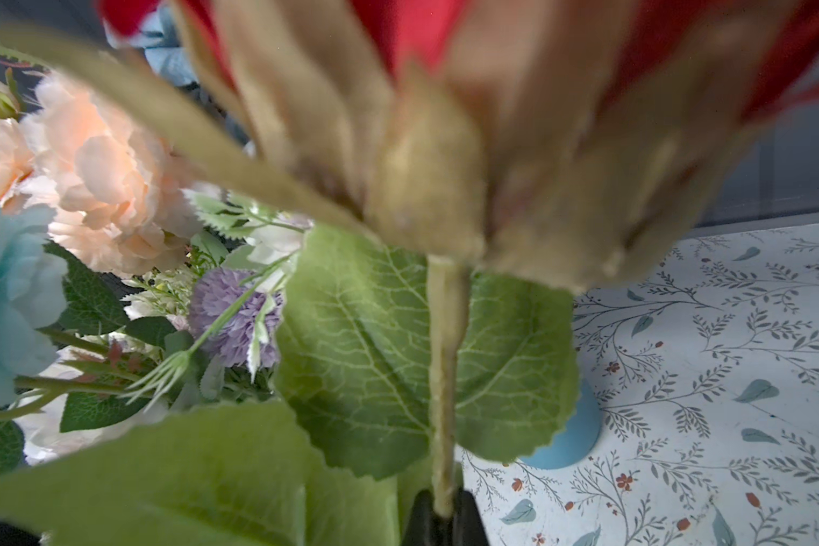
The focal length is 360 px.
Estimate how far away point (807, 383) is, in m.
0.294
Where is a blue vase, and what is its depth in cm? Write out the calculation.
Pixel: (569, 444)
Edges: (544, 469), (597, 400)
Size in pixels = sqrt((597 - 544)^2 + (469 - 400)^2) = 87 px
True size ≈ 7.8 cm
Distance from the camera = focal length * true size / size in pixels = 360 * 7.8 / 87 = 32.3 cm
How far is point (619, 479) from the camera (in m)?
0.315
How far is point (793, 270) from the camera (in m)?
0.363
